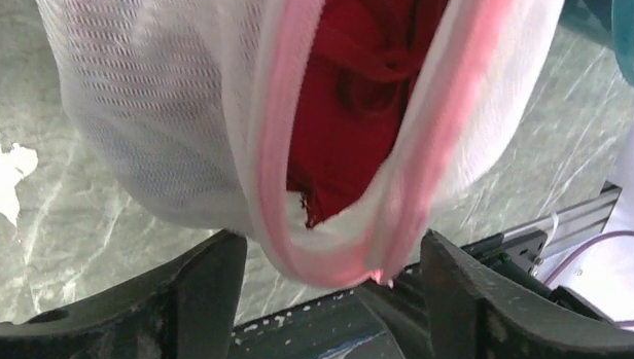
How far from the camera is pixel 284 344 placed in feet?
1.050

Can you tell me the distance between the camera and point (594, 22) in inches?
11.00

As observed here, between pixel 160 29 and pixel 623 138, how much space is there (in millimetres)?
573

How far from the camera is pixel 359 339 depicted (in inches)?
14.62

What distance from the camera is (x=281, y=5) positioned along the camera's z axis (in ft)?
0.256

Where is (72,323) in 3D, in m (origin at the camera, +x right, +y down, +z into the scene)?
(-0.039, 0.023, 0.073)

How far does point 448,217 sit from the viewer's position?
368mm

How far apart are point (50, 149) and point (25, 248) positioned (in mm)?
46

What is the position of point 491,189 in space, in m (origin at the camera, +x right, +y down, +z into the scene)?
(0.155, 0.009, 0.384)

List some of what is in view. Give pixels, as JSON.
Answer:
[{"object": "red bra", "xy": [367, 68]}, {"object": "pink zipper", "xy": [291, 99]}]

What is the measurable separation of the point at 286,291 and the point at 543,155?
0.924 feet

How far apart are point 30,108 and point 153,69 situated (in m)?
0.107

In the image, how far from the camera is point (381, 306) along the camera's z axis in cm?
16.6

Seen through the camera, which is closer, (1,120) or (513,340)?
(513,340)

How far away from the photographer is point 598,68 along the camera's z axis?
39.2 centimetres

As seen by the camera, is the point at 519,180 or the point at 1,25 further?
the point at 519,180

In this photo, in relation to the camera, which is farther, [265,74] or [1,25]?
[1,25]

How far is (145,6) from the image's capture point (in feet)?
0.289
